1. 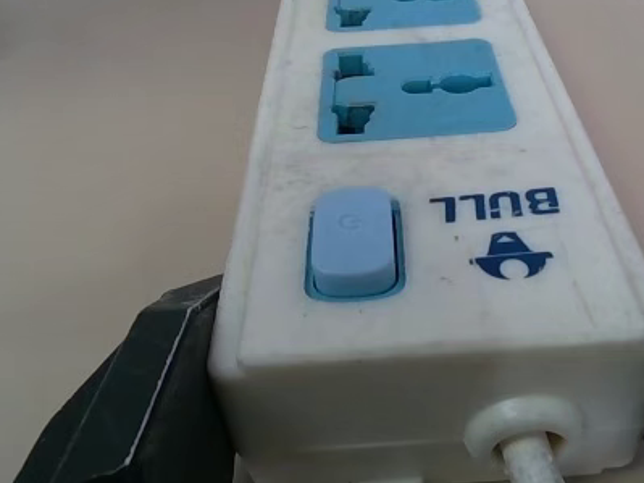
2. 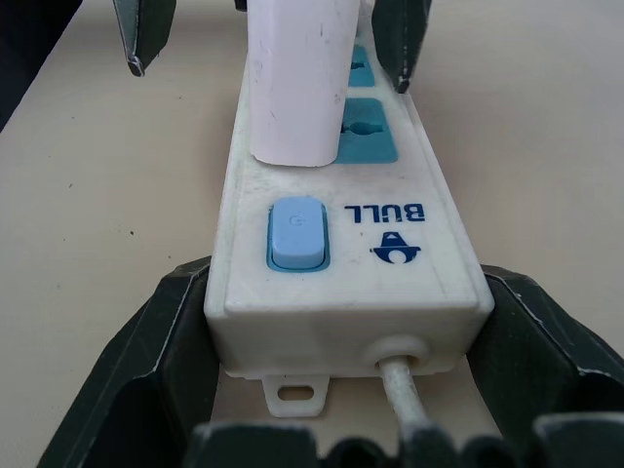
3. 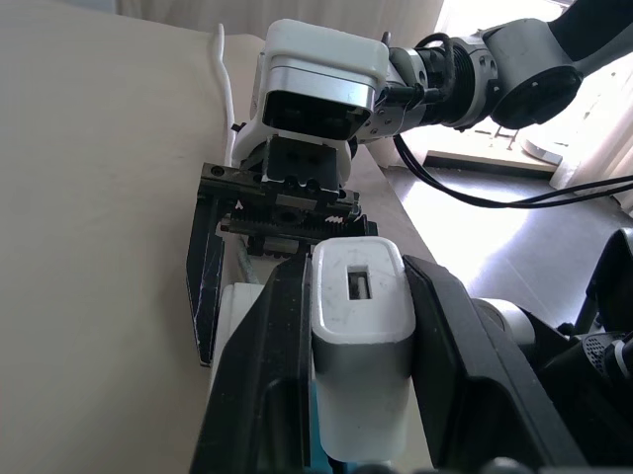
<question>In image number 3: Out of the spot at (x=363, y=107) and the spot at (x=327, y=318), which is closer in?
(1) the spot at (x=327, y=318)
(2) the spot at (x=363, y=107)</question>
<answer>1</answer>
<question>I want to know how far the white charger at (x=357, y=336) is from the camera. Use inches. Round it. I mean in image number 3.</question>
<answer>3 in.</answer>
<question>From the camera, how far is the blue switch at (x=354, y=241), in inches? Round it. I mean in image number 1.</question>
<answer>3 in.</answer>
